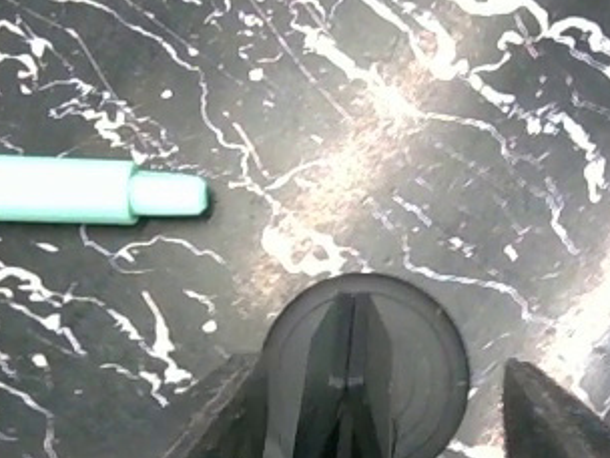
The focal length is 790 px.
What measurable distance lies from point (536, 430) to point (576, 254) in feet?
1.059

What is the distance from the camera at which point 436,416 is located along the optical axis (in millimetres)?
388

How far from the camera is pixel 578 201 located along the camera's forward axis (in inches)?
16.17

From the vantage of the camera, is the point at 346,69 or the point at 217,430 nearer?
the point at 217,430

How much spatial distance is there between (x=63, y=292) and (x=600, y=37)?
319 mm

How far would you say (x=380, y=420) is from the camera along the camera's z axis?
120mm

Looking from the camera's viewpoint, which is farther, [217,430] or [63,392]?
[63,392]

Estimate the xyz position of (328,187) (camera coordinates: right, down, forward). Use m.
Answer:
(0.013, -0.021, 0.423)

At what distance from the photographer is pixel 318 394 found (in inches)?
4.73

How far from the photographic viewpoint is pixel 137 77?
43.9 centimetres

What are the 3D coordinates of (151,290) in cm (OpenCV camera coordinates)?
(-8.0, 3.3, 42.4)

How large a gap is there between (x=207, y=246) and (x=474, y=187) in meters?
0.145

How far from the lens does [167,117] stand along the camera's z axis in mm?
435

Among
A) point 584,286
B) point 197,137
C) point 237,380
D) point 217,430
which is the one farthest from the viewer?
point 197,137

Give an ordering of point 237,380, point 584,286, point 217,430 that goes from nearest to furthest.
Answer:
point 217,430 → point 237,380 → point 584,286

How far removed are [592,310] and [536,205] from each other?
0.063m

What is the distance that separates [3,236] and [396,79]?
22.5 centimetres

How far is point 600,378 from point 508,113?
150mm

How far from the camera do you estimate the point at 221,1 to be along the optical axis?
0.440 m

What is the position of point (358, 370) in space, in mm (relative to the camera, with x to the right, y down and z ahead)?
(8, 21, 116)

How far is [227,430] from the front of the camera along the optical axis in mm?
110

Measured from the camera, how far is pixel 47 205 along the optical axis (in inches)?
15.97

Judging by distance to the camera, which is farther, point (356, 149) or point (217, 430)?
point (356, 149)
